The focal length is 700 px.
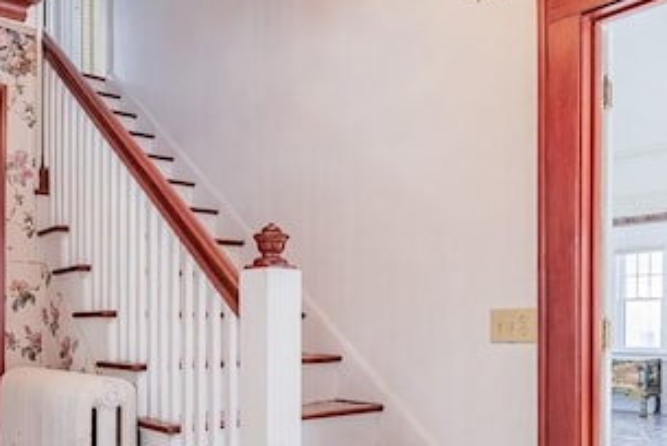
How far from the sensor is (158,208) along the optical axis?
222 cm

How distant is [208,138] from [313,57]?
856 mm

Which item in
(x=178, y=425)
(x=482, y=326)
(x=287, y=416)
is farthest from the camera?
(x=482, y=326)

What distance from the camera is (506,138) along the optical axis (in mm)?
2494

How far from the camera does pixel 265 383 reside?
1733 millimetres

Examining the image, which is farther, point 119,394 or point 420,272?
point 420,272

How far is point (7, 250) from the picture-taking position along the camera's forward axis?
2926 millimetres

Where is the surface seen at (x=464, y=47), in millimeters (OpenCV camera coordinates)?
(440, -602, 2653)

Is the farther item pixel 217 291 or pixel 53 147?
pixel 53 147

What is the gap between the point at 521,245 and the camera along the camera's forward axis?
2.41 meters

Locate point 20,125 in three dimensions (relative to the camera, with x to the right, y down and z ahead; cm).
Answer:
(-143, -45, 309)

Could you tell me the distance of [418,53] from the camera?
279 centimetres

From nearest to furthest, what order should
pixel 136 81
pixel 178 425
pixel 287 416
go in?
pixel 287 416 < pixel 178 425 < pixel 136 81

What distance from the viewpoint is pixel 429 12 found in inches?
109

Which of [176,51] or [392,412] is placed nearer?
[392,412]

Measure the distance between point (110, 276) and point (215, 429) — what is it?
828 mm

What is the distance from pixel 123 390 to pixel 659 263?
7204 millimetres

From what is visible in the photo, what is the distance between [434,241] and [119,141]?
3.96 ft

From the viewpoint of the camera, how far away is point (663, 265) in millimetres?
7994

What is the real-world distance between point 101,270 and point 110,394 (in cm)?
64

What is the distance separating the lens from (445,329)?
259cm

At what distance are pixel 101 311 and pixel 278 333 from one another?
3.54ft

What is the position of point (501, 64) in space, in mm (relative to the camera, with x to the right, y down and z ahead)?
(543, -514, 2539)
